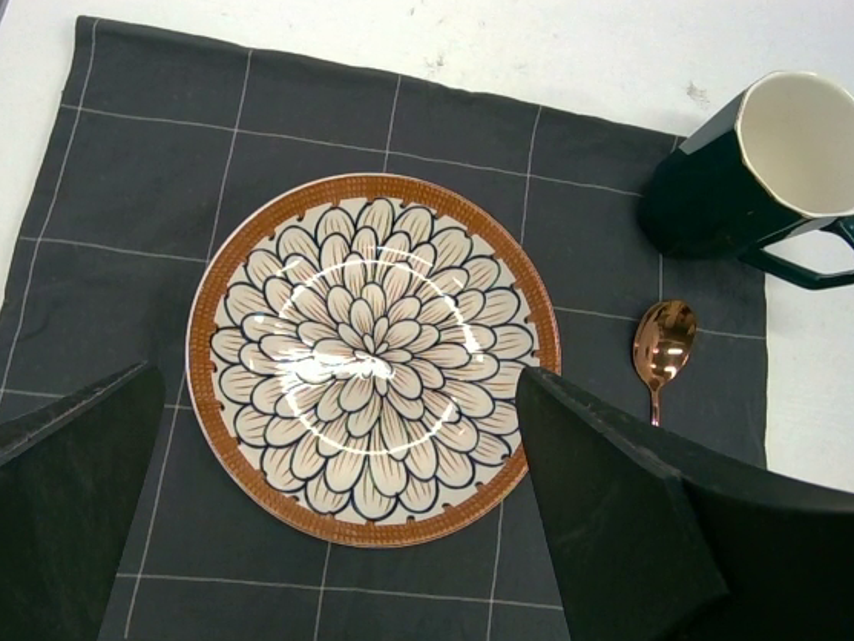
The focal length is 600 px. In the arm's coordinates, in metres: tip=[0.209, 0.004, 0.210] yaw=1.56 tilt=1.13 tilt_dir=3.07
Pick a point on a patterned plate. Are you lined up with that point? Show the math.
Patterned plate: at (370, 318)
Going straight down, the gripper lands at: (307, 421)
Offset right in the image: about 0.035 m
Offset up in the image: about 0.060 m
Image right, in the arm's axes = (cos(yaw), sin(yaw)) = (cos(1.56), sin(1.56)) = (0.011, 1.000)
Image up, in the arm's axes = (-sin(yaw), cos(yaw)) = (-1.000, 0.011)
Move = offset right * image right + offset up * image up = 0.035 * (0.011, 1.000) + 0.060 * (-1.000, 0.011) = (-0.060, 0.036) m
New position = tip + move = (0.209, 0.004) + (-0.060, 0.036) = (0.149, 0.040) m
Distance to move = sqrt((-0.060)^2 + 0.036^2) = 0.070 m
Lined up (within 0.02 m)? 0.070 >= 0.02, so no
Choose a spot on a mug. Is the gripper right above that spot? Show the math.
Mug: at (744, 200)
Going straight down, the gripper lands at: (307, 421)
Offset right in the image: about 0.218 m
Offset up in the image: about 0.110 m
Image right, in the arm's axes = (cos(yaw), sin(yaw)) = (cos(1.56), sin(1.56)) = (0.011, 1.000)
Image up, in the arm's axes = (-sin(yaw), cos(yaw)) = (-1.000, 0.011)
Move = offset right * image right + offset up * image up = 0.218 * (0.011, 1.000) + 0.110 * (-1.000, 0.011) = (-0.108, 0.219) m
New position = tip + move = (0.209, 0.004) + (-0.108, 0.219) = (0.101, 0.223) m
Distance to move = sqrt((-0.108)^2 + 0.219^2) = 0.244 m
Lined up (within 0.02 m)? 0.244 >= 0.02, so no
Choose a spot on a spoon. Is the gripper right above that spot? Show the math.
Spoon: at (666, 330)
Going straight down, the gripper lands at: (307, 421)
Offset right in the image: about 0.215 m
Offset up in the image: about 0.056 m
Image right, in the arm's axes = (cos(yaw), sin(yaw)) = (cos(1.56), sin(1.56)) = (0.011, 1.000)
Image up, in the arm's axes = (-sin(yaw), cos(yaw)) = (-1.000, 0.011)
Move = offset right * image right + offset up * image up = 0.215 * (0.011, 1.000) + 0.056 * (-1.000, 0.011) = (-0.054, 0.216) m
New position = tip + move = (0.209, 0.004) + (-0.054, 0.216) = (0.155, 0.220) m
Distance to move = sqrt((-0.054)^2 + 0.216^2) = 0.223 m
Lined up (within 0.02 m)? 0.223 >= 0.02, so no
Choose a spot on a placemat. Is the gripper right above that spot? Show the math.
Placemat: at (181, 131)
Going straight down, the gripper lands at: (307, 421)
Offset right in the image: about -0.084 m
Offset up in the image: about 0.178 m
Image right, in the arm's axes = (cos(yaw), sin(yaw)) = (cos(1.56), sin(1.56)) = (0.011, 1.000)
Image up, in the arm's axes = (-sin(yaw), cos(yaw)) = (-1.000, 0.011)
Move = offset right * image right + offset up * image up = -0.084 * (0.011, 1.000) + 0.178 * (-1.000, 0.011) = (-0.179, -0.082) m
New position = tip + move = (0.209, 0.004) + (-0.179, -0.082) = (0.030, -0.078) m
Distance to move = sqrt((-0.179)^2 + (-0.082)^2) = 0.197 m
Lined up (within 0.02 m)? 0.197 >= 0.02, so no
